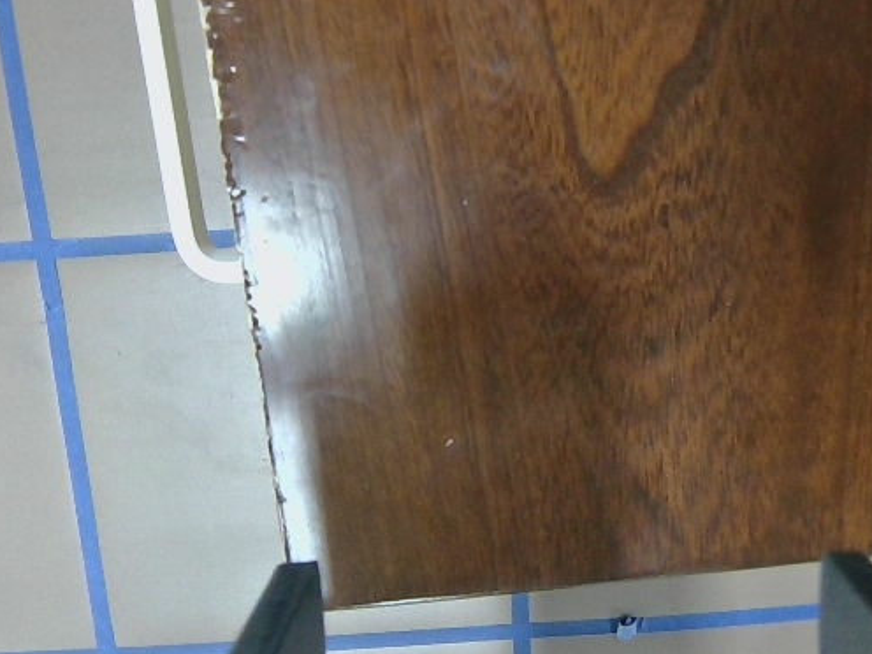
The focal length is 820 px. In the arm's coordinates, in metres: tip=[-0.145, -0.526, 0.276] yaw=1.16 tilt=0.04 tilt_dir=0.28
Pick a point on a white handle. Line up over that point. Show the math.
White handle: at (199, 252)
Where the gripper would land: (541, 448)
Error right in the picture ≈ -0.109 m
Error up in the picture ≈ 0.053 m
Picture right, in the arm's axes = (cos(yaw), sin(yaw)) = (cos(1.16), sin(1.16)) = (0.399, 0.917)
Picture up, in the arm's axes = (-sin(yaw), cos(yaw)) = (-0.917, 0.399)
Move = error right × picture right + error up × picture up = -0.109 × (0.399, 0.917) + 0.053 × (-0.917, 0.399) = (-0.092, -0.079) m
New position = tip + move = (-0.145, -0.526) + (-0.092, -0.079) = (-0.237, -0.605) m
Length of the move = √((-0.092)² + (-0.079)²) = 0.121 m
Lined up before moving (within 0.02 m)? 0.121 ≥ 0.02, so no
